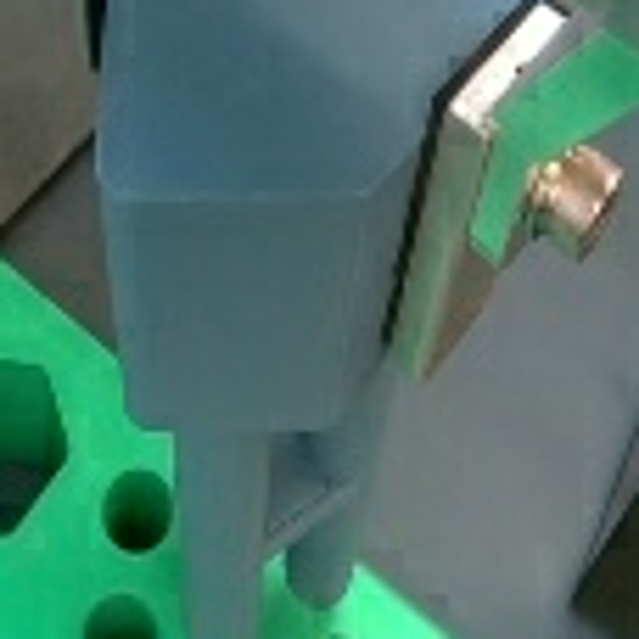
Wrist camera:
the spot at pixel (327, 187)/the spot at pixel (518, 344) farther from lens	spot at pixel (518, 344)
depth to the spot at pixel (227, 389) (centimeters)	14.0
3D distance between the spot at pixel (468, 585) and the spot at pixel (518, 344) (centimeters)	8.9
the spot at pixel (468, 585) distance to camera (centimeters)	32.0
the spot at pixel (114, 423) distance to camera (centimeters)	27.2
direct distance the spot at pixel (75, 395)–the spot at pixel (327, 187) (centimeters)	18.1
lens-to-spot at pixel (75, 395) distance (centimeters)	27.4
